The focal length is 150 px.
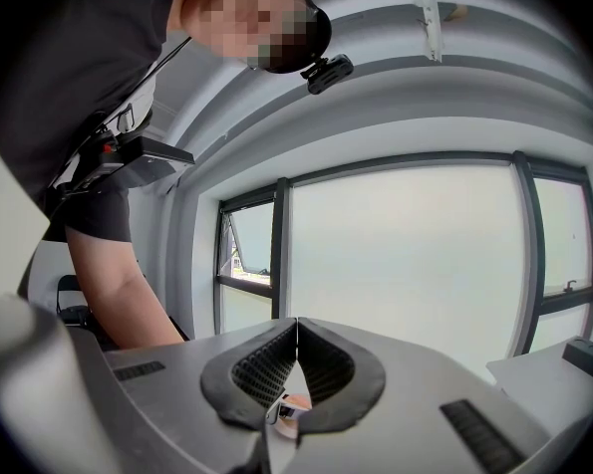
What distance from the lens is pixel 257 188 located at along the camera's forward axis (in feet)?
4.268

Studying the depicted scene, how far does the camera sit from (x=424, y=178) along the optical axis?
69.2 cm

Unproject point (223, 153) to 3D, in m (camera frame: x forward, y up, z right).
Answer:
(1.116, 0.707, -0.613)

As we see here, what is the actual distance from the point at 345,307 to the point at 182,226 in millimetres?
1919

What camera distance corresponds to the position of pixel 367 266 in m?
0.826

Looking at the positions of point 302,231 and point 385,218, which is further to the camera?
point 302,231

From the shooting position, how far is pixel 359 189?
0.898 m

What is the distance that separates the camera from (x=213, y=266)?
1506 mm

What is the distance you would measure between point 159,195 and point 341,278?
2.541 m

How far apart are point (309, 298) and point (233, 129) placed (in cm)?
127.8

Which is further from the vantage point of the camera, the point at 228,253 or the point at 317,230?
the point at 228,253

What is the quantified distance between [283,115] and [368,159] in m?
0.577

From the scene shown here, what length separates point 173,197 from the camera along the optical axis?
5.307 feet

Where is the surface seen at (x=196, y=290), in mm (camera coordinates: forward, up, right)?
(1337, -544, -1027)

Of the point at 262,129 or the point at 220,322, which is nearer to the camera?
the point at 262,129

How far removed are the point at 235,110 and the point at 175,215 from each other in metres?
1.693

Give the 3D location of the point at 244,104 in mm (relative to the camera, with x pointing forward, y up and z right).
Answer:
(626, 703, -272)

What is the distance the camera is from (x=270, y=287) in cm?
106.4

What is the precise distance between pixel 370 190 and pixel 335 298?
0.711 meters

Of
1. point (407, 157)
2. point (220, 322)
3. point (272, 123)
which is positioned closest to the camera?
point (407, 157)

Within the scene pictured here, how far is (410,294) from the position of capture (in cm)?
67.9

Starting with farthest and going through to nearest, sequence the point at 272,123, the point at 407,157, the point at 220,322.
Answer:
the point at 220,322 > the point at 272,123 > the point at 407,157

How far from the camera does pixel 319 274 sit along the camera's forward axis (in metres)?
0.979
